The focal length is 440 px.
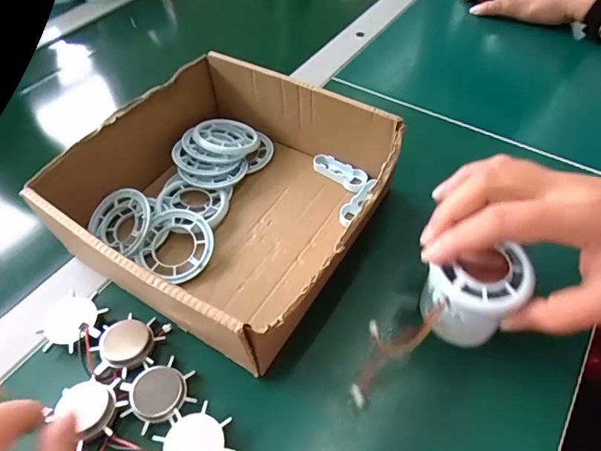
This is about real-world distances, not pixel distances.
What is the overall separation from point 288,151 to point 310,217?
7.9 cm

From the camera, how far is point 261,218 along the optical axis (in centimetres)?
35.0

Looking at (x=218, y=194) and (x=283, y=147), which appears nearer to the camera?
(x=218, y=194)

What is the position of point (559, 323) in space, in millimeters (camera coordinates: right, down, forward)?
(140, 53, 236)

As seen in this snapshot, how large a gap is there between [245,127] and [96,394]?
241 millimetres

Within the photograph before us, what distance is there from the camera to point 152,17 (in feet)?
2.259

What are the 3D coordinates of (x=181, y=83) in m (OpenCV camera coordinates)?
(-0.101, -0.121, 0.370)

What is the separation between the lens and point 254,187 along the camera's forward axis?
0.371 metres

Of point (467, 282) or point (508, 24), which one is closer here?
point (467, 282)

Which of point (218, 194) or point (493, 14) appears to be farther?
point (493, 14)

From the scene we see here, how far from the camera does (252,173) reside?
377 millimetres

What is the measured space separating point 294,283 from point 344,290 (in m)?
0.041

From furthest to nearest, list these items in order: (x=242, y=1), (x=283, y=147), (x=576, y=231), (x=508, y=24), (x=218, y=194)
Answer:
(x=242, y=1) > (x=508, y=24) > (x=283, y=147) > (x=218, y=194) > (x=576, y=231)

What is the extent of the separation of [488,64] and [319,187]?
0.358 m

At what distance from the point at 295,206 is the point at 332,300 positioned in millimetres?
84

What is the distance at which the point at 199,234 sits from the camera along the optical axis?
32.6 cm

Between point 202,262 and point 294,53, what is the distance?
88.7cm

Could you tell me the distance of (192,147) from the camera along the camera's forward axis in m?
0.363

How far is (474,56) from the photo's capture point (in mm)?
572

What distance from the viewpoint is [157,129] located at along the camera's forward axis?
369mm

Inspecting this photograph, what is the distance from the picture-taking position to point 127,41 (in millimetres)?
716

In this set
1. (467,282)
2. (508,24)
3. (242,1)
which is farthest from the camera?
(242,1)

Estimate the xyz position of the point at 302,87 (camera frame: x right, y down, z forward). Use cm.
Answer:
(0.1, -10.8, 33.9)
